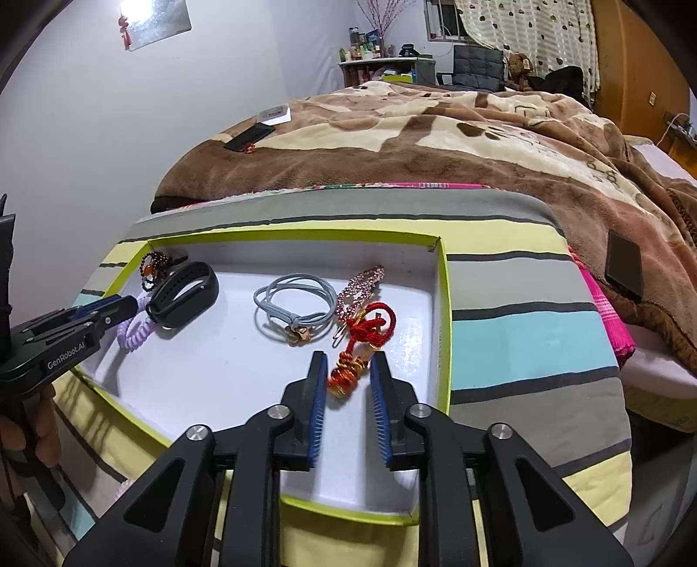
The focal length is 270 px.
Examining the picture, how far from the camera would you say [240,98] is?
1.276m

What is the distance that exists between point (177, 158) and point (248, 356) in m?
1.555

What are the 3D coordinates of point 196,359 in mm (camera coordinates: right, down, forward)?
(-101, 44, 156)

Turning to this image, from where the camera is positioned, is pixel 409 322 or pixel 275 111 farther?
pixel 275 111

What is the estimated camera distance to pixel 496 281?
0.536ft

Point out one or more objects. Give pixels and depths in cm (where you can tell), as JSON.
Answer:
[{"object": "dark bead bracelet", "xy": [153, 264]}, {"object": "purple spiral hair tie", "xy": [131, 334]}, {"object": "pink crystal clip", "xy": [362, 284], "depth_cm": 17.0}, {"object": "red knotted charm", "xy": [347, 372], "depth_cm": 13.0}, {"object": "black wristband", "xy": [183, 295], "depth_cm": 17.2}]

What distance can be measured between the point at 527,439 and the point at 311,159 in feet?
1.722

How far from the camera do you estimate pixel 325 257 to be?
18.5 cm

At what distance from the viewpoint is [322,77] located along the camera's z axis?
66.48 inches

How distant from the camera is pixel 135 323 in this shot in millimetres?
187

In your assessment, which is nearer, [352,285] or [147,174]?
[352,285]

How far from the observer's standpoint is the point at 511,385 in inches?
4.58

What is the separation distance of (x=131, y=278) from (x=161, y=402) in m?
0.146

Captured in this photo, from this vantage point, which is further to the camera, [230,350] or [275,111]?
[275,111]

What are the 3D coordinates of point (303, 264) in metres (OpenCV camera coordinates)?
(-0.032, -0.020, 0.193)

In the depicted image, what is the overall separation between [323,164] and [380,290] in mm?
363

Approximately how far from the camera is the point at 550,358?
0.119m

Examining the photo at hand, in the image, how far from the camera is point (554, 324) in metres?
0.132
